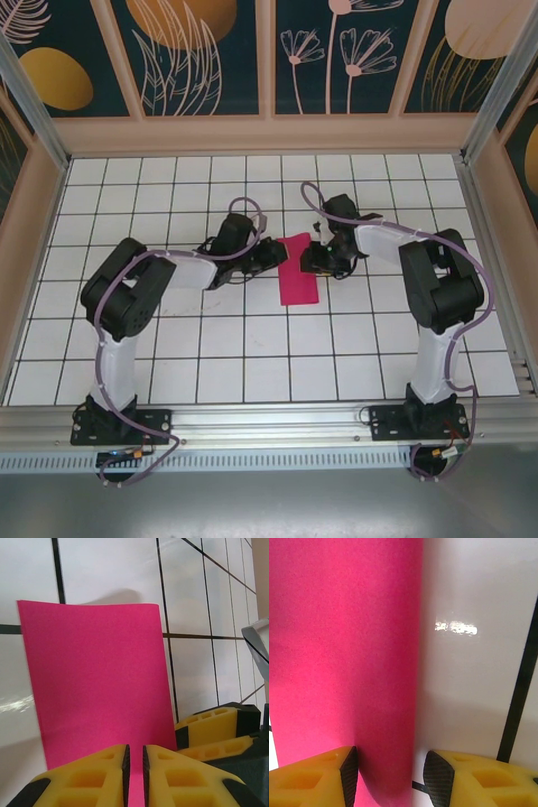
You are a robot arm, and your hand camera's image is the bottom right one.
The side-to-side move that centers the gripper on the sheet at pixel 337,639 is two centimetres to the left.
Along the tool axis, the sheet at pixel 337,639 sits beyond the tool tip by one centimetre.
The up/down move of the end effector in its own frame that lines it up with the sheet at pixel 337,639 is five centimetres up.
